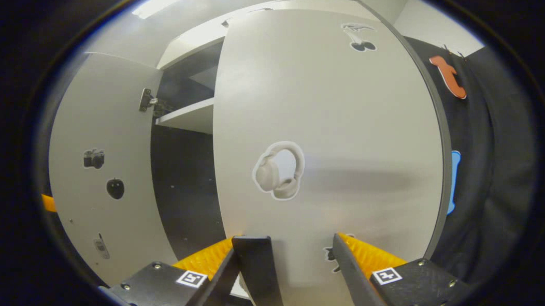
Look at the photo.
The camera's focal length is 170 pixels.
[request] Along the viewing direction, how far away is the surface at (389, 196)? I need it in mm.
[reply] 120 mm
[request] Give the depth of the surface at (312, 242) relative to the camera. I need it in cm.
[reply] 13.2 cm
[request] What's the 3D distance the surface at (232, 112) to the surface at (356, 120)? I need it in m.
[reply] 0.114 m
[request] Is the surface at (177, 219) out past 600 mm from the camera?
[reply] No
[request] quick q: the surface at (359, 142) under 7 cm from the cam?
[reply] No
